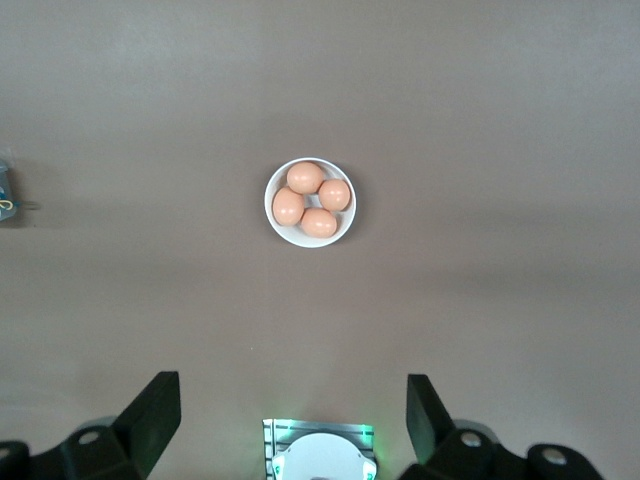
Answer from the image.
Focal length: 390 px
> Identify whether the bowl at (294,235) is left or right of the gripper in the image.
left
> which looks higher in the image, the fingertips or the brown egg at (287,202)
The brown egg at (287,202)
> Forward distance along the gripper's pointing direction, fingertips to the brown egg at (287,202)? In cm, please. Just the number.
35.5
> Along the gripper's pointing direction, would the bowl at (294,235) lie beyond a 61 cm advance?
No
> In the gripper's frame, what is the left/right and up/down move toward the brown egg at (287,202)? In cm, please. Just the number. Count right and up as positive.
[-3.2, 7.0]
